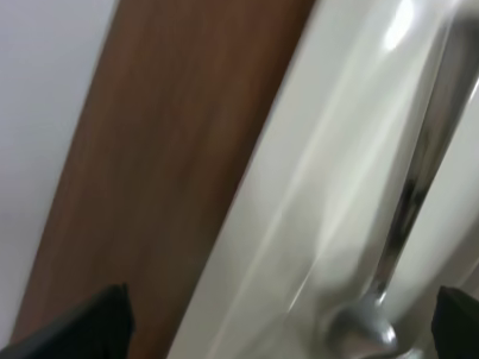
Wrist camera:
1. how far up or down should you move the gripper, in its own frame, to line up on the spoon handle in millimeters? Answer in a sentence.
The vertical component of the spoon handle's offset from the gripper axis, in the wrist image, is 57 mm up.
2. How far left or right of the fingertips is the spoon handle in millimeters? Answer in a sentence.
Measured left/right from the fingertips, the spoon handle sits 73 mm right.
